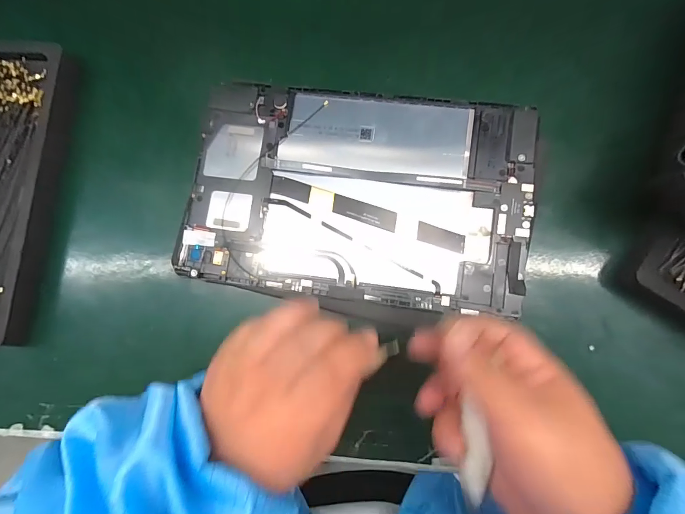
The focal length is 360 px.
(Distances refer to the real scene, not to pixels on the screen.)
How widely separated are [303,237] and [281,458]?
14.1 centimetres

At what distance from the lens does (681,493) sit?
0.465 feet

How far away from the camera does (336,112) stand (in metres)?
0.266

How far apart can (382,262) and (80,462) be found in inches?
7.65

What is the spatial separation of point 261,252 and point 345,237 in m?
0.061

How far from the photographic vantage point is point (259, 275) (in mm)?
257

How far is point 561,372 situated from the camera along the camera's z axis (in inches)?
6.94

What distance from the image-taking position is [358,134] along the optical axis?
26.4 cm

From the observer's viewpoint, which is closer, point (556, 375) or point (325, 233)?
point (556, 375)

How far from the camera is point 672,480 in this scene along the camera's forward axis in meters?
0.146

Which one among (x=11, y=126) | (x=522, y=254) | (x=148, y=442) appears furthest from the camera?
(x=11, y=126)

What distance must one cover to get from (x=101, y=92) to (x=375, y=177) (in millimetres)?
252

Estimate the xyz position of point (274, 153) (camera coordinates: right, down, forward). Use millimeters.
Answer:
(-50, -76, 266)

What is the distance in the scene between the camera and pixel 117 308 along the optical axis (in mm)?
279

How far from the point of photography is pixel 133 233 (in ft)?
0.978

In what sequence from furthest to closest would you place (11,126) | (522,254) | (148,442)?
(11,126), (522,254), (148,442)

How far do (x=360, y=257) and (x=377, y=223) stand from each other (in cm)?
2.6

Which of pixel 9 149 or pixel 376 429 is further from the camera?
pixel 9 149

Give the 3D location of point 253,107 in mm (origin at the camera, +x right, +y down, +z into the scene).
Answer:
(-66, -111, 269)

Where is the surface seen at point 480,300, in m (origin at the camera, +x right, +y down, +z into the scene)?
(0.092, 0.029, 0.242)

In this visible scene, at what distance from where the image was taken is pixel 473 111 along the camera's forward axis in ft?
0.835

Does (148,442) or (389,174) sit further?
(389,174)

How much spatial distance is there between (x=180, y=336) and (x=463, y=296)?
212mm
